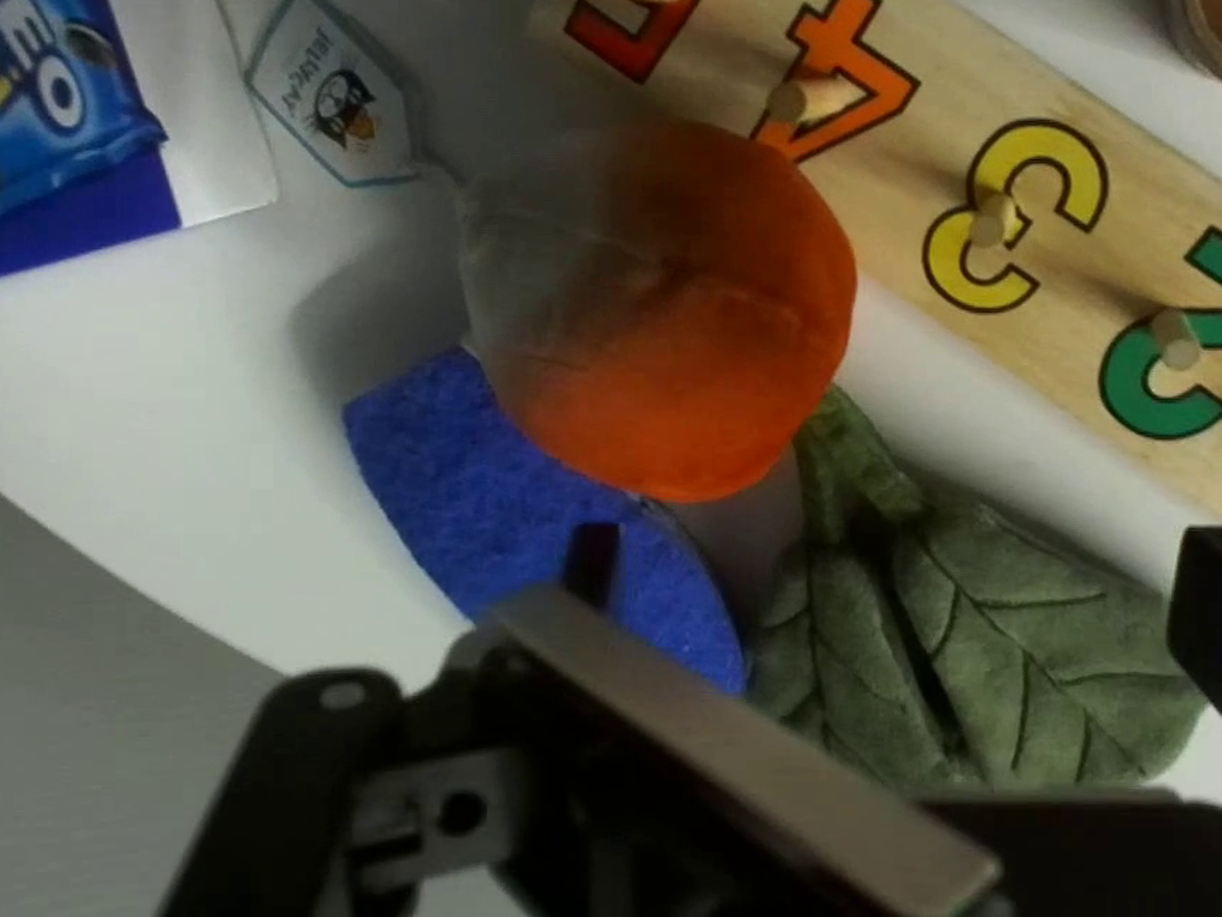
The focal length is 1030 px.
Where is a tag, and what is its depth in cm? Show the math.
Location: (335, 95)
Edge pixels: (267, 27), (419, 169)
Apparent size = sqrt((419 - 267)^2 + (169 - 27)^2) = 208 px
Actual size: about 5.1 cm
Distance = focal length * actual size / apparent size = 1030 * 5.1 / 208 = 25.3 cm
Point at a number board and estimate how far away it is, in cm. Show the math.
Location: (1052, 234)
Edge pixels: (954, 333), (1106, 105)
Apparent size = sqrt((1106 - 954)^2 + (333 - 105)^2) = 274 px
Actual size: about 5.4 cm
Distance = focal length * actual size / apparent size = 1030 * 5.4 / 274 = 20.3 cm
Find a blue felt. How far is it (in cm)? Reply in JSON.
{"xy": [506, 503], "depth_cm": 26.5}
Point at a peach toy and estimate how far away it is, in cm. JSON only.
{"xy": [672, 319], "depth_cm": 18.2}
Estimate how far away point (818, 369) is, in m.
0.195
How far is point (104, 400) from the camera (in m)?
0.323
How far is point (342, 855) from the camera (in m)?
0.085
